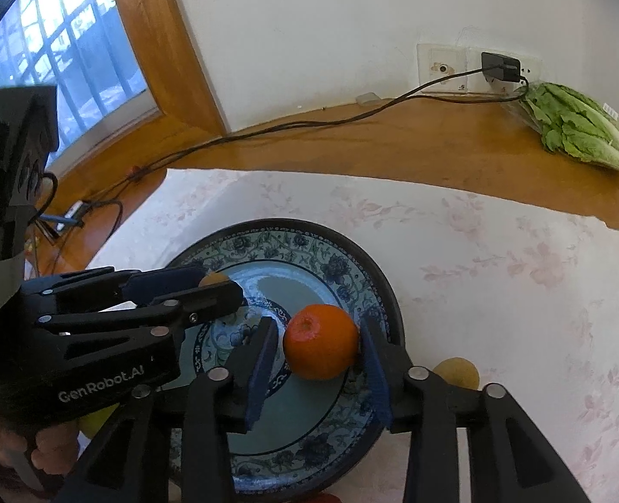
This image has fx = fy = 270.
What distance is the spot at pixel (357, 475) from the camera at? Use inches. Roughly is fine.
3
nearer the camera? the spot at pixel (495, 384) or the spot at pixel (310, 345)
spot at pixel (495, 384)
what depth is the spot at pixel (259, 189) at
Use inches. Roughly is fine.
10
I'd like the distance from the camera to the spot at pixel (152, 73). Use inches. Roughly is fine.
12
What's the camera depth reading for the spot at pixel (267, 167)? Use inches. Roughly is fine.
12
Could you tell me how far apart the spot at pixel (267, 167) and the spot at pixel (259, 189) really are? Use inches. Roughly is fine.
2
